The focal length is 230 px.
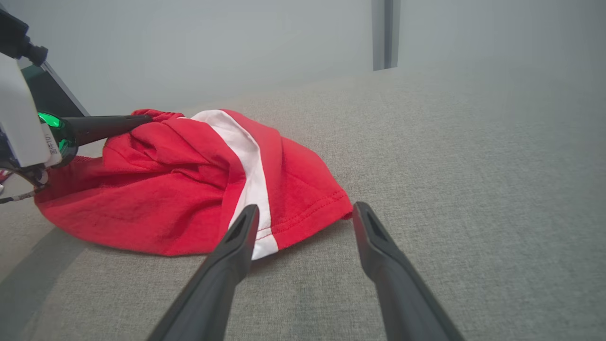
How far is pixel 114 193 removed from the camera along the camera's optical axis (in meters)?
0.172

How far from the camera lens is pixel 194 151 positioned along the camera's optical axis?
18.7 cm

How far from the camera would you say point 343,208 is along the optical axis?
0.159m

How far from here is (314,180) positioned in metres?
0.169

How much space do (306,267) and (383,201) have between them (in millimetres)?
74

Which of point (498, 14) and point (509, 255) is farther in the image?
point (498, 14)

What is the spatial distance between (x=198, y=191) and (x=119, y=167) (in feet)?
0.251

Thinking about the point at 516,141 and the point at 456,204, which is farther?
the point at 516,141

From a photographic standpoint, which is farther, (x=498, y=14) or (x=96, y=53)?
(x=96, y=53)

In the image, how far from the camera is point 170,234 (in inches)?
6.76

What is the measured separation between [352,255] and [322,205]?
0.038 meters

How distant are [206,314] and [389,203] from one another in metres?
0.142

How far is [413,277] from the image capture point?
2.67 inches

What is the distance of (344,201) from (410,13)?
2.114ft

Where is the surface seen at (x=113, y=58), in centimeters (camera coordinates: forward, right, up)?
(65.5, -54.5, 37.9)

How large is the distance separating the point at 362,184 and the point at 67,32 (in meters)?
0.923

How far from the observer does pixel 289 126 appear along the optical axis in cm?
27.5

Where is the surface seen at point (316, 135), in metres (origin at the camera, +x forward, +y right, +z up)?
(0.248, 0.015, 0.057)

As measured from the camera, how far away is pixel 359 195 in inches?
7.04

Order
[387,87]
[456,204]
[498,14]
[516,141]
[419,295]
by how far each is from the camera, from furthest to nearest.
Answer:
[498,14], [387,87], [516,141], [456,204], [419,295]

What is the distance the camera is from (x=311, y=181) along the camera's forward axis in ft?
0.557

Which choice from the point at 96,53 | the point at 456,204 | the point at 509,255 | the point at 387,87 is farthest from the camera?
the point at 96,53

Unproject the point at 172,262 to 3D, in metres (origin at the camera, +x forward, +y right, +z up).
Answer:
(0.173, -0.097, -0.054)
